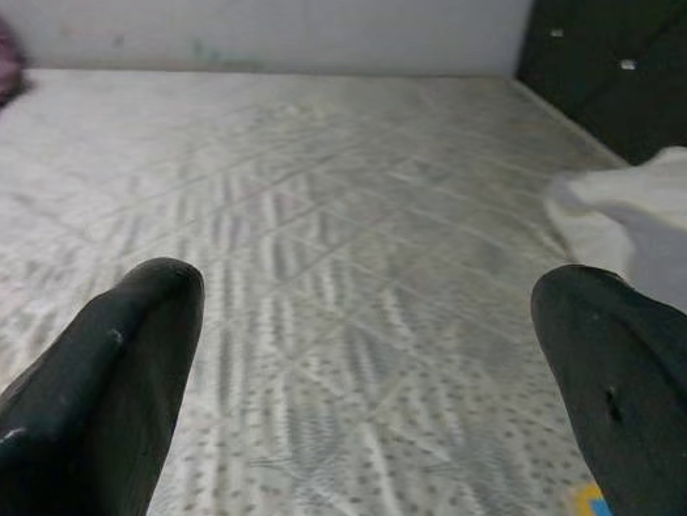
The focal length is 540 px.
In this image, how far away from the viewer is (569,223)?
29.01 inches

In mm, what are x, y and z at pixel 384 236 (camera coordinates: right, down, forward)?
(59, -31, 775)

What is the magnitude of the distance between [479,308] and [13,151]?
2.668 feet

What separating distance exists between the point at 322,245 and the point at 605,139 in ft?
2.35

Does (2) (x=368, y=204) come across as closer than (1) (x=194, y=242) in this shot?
No

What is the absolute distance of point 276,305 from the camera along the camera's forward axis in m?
0.64

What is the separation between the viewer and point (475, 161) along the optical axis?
3.309 feet

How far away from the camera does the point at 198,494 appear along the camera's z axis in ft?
1.44

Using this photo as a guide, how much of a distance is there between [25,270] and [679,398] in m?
0.73

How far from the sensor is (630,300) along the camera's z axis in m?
0.08

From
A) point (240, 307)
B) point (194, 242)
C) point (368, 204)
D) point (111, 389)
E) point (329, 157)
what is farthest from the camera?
point (329, 157)

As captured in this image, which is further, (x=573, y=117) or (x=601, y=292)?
(x=573, y=117)

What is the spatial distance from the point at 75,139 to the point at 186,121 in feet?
0.69

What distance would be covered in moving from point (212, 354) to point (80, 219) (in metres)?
0.34

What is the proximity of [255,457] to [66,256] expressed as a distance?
39.7 cm

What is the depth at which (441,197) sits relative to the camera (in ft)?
2.91

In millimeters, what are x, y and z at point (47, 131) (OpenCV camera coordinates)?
(-547, -233, 973)

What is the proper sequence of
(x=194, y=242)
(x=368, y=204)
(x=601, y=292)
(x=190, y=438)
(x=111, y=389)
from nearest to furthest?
(x=111, y=389) → (x=601, y=292) → (x=190, y=438) → (x=194, y=242) → (x=368, y=204)

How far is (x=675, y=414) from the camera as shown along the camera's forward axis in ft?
0.21

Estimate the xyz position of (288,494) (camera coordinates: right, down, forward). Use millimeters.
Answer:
(-46, 198, 444)

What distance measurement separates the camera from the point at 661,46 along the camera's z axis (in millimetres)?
955

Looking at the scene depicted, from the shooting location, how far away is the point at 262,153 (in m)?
0.96

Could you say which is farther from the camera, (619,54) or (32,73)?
(32,73)
